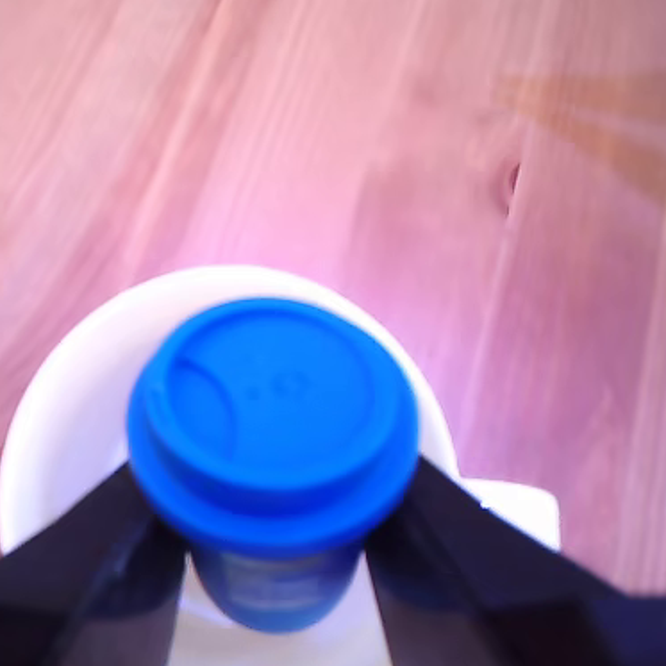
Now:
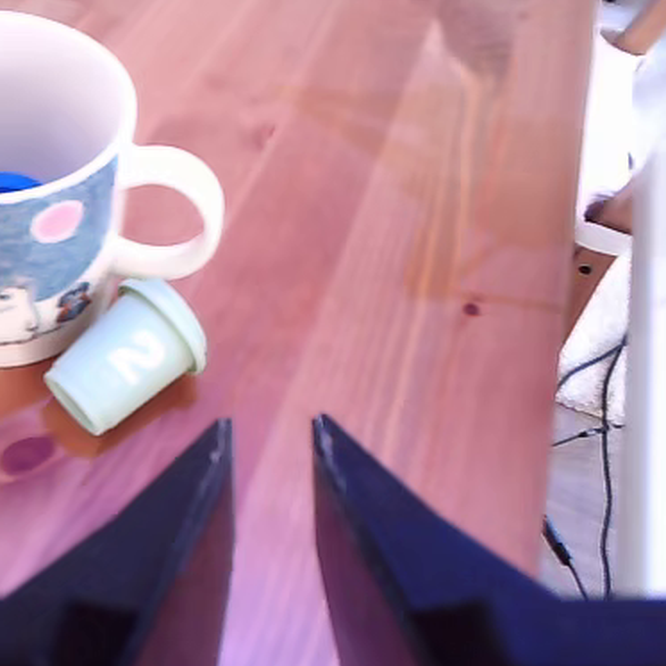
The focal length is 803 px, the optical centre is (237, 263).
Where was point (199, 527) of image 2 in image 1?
on the gripper
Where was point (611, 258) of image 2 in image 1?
out of view
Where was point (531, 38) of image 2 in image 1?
out of view
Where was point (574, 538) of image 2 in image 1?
out of view
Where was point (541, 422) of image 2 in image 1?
out of view
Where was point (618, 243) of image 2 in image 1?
out of view
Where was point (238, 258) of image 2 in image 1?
[503, 419]
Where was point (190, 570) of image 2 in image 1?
on the gripper
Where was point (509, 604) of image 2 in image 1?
on the gripper
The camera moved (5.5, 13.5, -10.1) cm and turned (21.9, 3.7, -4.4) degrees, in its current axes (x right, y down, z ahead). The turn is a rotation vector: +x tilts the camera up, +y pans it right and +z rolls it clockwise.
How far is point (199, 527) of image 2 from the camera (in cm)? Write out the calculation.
Match in image 1: it moves with the camera, so can't triangulate
Depth ≈ 9.2 cm
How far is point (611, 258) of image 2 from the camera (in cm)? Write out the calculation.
Match in image 1: out of view, so can't triangulate
Depth ≈ 76.8 cm
